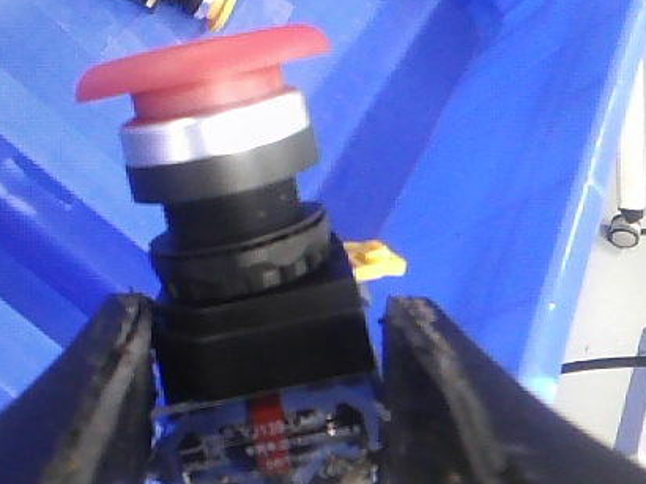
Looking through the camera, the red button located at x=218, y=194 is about 10.5 cm away.
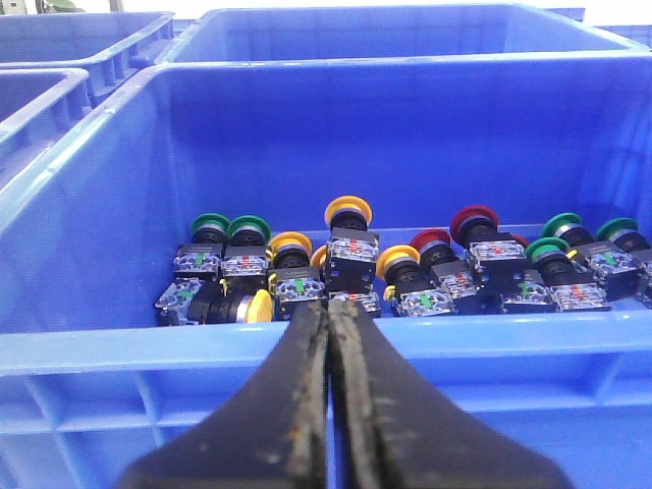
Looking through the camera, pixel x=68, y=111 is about 36.3 cm away.
